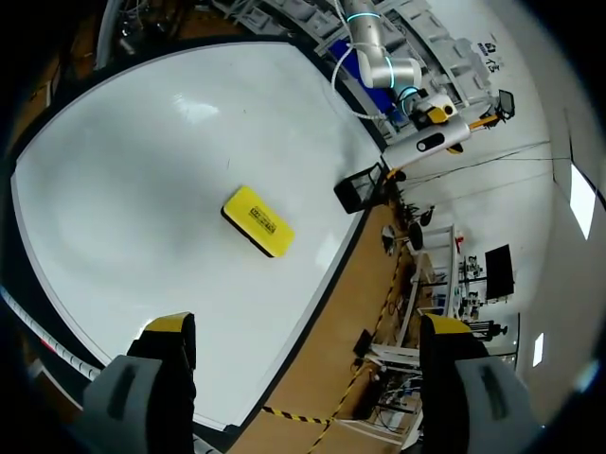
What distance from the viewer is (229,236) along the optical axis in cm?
26.4

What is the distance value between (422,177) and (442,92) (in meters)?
1.345

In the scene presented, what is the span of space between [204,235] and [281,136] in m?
0.246

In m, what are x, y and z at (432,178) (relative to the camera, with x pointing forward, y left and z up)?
(2.217, -1.649, 0.709)

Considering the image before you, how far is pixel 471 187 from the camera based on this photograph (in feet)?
6.461

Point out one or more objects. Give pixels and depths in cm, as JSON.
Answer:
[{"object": "black holder", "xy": [364, 187], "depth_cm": 39.5}, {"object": "eraser", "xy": [258, 220], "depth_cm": 27.1}]

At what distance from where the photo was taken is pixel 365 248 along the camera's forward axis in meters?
1.863

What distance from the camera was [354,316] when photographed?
62.46 inches

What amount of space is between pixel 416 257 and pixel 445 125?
9.420 feet

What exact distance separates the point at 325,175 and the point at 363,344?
1698 mm

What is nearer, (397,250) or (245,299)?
(245,299)

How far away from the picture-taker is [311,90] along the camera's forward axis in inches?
18.75

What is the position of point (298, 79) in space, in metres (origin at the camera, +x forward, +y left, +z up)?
(0.450, 0.027, 0.434)

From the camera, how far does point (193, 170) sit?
9.56 inches

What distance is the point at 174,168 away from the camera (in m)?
0.224

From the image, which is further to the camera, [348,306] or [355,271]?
[355,271]

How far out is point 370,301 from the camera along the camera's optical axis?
1.773 meters

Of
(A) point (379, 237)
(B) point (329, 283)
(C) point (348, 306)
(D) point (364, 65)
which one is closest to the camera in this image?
(B) point (329, 283)
